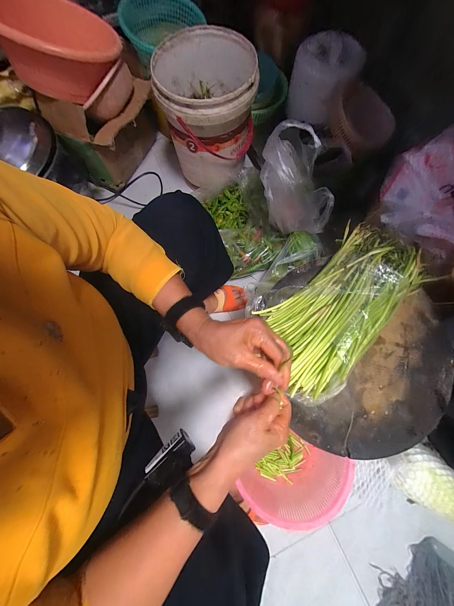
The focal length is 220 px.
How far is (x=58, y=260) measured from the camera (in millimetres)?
215

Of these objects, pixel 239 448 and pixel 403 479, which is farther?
pixel 403 479

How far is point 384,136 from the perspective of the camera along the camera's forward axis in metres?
0.706

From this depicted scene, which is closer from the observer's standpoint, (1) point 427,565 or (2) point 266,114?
(1) point 427,565

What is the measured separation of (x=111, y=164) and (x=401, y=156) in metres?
0.958

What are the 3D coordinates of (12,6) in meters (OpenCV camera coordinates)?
(-0.644, -0.890, 0.649)

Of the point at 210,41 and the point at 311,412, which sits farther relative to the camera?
the point at 210,41

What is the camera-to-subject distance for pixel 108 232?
0.305 m

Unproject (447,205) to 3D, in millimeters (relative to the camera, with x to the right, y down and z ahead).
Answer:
(467, -207, 456)

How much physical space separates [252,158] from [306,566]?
142.7 cm

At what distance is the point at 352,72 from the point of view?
2.371 ft

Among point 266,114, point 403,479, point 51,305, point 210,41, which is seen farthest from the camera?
point 266,114

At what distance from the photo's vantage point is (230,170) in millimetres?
819

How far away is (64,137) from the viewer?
76.2 centimetres

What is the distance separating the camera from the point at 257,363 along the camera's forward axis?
0.277 m

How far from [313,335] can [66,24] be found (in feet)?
3.728

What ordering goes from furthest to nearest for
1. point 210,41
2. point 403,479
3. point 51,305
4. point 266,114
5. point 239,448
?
point 266,114 > point 210,41 > point 403,479 > point 239,448 > point 51,305

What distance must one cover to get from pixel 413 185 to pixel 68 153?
1.096 meters

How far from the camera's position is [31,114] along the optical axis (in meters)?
0.687

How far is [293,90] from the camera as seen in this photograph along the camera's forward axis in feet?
2.529

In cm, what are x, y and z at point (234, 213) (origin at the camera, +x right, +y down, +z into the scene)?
(2.8, -32.7, 79.1)

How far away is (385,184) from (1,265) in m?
0.721

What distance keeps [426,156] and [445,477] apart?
2.606ft
